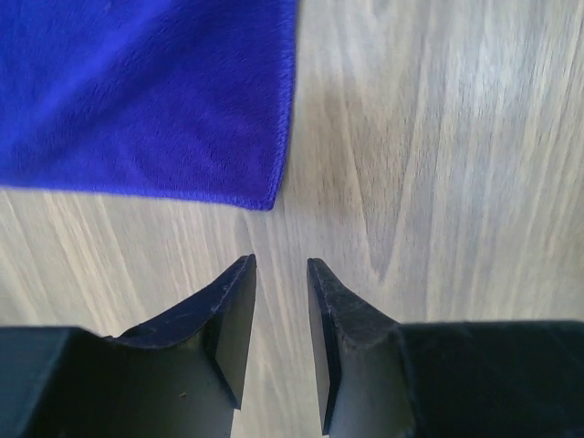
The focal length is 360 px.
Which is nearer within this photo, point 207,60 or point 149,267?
point 207,60

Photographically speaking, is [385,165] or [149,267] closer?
[385,165]

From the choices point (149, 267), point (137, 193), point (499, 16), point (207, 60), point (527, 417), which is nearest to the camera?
point (527, 417)

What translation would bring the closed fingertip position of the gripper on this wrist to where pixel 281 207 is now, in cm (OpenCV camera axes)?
(-0.1, -2.4, 3.0)

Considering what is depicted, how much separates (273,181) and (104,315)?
0.545 feet

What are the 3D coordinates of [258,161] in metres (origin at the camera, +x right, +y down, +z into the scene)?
(-0.017, -0.029, 0.167)

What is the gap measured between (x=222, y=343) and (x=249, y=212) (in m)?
0.11

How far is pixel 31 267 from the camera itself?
23.8cm

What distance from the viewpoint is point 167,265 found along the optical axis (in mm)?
212

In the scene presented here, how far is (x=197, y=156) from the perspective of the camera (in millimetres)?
173

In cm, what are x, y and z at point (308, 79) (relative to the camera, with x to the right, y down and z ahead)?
(0.6, -6.0, 14.9)

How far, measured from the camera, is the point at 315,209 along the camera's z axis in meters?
0.18

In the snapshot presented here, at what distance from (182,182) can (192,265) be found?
0.173ft

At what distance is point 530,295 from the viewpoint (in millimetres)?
173

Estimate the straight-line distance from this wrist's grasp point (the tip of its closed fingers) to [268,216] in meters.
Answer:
0.04

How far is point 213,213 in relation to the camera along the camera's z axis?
189 millimetres

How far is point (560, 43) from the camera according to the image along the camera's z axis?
126mm

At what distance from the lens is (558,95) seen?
133 mm

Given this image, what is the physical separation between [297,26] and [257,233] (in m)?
0.10

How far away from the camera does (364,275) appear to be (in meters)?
0.19

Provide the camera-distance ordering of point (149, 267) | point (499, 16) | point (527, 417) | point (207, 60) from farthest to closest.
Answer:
point (149, 267) > point (207, 60) > point (499, 16) > point (527, 417)

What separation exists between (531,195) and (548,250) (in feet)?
0.10

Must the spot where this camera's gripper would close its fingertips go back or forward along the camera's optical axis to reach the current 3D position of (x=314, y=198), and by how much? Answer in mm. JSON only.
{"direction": "forward", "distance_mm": 24}

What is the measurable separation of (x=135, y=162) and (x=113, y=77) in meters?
0.04

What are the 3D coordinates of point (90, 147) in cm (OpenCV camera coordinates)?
(-10.5, -4.0, 18.3)

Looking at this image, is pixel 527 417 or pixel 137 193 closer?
pixel 527 417

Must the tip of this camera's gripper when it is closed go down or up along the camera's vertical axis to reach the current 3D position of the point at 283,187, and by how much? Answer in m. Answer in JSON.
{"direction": "up", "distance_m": 0.034}
